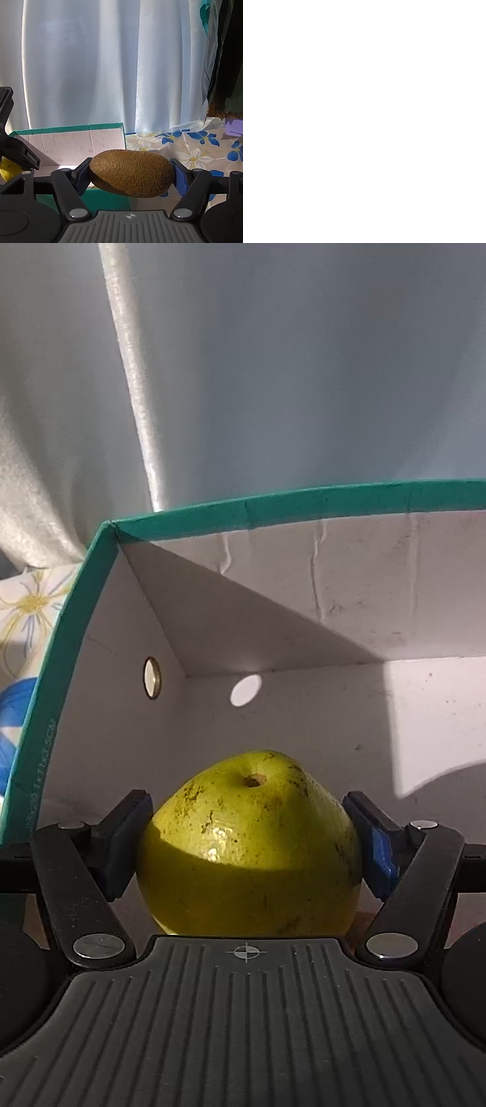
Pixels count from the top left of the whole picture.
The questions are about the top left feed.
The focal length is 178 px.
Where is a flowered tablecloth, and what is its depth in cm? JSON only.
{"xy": [235, 154], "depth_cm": 39.8}
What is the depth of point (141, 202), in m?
0.306
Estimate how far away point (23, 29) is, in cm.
37.3
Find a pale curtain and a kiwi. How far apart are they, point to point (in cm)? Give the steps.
Pale curtain: at (86, 42), depth ≈ 45.5 cm
Kiwi: at (131, 173), depth ≈ 10.8 cm
Gap across the image ≈ 27.9 cm
Depth gap = 45.5 − 10.8 = 34.7 cm
Total distance = √(gap across the image² + depth gap²) = √(27.9² + 34.7²) = 44.5 cm
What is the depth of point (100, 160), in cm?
11.6
